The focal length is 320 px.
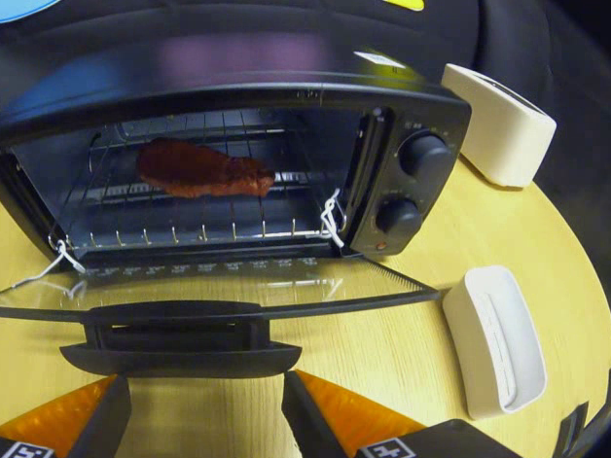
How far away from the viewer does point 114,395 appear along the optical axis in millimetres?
101

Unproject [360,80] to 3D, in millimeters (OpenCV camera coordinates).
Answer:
(42, -105, 179)

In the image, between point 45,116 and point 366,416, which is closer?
point 366,416

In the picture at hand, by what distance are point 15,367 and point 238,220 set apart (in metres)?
0.275

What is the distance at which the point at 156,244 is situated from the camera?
0.266 meters

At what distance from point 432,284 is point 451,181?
9.03 inches

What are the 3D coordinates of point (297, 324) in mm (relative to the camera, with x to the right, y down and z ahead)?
(-4, 87, 248)

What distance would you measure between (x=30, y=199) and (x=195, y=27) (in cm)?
56.0

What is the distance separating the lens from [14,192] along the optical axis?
159 millimetres

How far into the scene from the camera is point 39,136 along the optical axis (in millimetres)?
136

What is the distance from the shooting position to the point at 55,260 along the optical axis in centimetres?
21.8

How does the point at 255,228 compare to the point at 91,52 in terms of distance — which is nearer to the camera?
the point at 255,228

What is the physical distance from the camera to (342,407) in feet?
0.360

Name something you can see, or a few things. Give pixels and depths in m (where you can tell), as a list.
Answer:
- white toaster (502, 127)
- wire rack (176, 225)
- black toaster oven (234, 98): 0.160 m

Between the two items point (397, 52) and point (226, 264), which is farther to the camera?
point (397, 52)

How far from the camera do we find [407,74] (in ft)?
0.689

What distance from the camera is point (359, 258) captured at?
11.75 inches

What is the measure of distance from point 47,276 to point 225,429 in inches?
8.99
